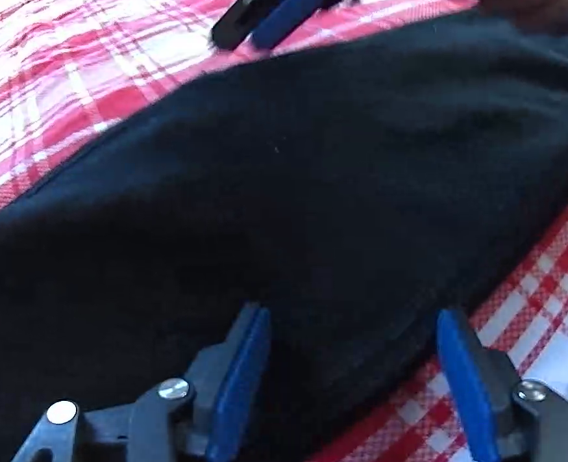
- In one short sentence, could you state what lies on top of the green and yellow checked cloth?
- The checked cloth is red and white rather than green and yellow, and a black fabric item lies on it.
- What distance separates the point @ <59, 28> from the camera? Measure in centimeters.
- 36.1cm
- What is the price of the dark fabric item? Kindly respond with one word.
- Unknown
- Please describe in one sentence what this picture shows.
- The picture shows a piece of black fabric, possibly a garment, lying on a red and white checked cloth, with blue-padded gripper fingers visible at the lower and upper edges.
